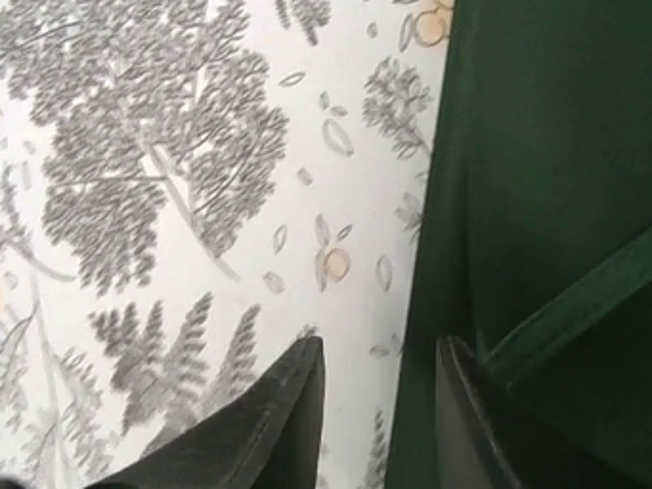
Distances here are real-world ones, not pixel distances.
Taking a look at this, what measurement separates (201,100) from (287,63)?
32mm

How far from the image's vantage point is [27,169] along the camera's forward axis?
265mm

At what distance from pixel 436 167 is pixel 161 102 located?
95mm

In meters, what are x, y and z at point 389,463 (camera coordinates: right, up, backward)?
(0.016, -0.054, -0.185)

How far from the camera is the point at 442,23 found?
0.17 m

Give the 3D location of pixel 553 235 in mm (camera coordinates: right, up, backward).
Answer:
(46, 2, -150)

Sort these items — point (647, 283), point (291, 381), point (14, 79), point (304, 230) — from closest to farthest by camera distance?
point (291, 381) < point (647, 283) < point (304, 230) < point (14, 79)

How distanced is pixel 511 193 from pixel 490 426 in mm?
70

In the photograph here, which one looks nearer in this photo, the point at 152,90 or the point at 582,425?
the point at 582,425

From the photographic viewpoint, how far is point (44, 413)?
27.0 cm

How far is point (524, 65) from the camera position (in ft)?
0.49

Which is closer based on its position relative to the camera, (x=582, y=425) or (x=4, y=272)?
(x=582, y=425)

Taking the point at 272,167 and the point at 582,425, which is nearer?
the point at 582,425

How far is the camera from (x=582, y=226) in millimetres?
147

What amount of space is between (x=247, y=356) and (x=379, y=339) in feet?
0.15

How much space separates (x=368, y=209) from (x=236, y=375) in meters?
0.07

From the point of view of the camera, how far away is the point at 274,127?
0.664ft

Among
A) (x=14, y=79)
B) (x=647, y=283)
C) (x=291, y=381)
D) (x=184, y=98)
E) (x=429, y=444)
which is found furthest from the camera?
(x=14, y=79)

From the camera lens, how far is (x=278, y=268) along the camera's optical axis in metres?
0.20

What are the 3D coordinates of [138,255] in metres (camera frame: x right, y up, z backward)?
(-0.057, -0.003, -0.236)

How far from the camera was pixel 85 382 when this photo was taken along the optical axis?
0.840 ft

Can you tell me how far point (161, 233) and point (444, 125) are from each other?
0.327 feet

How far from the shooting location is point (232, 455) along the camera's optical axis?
0.09 meters
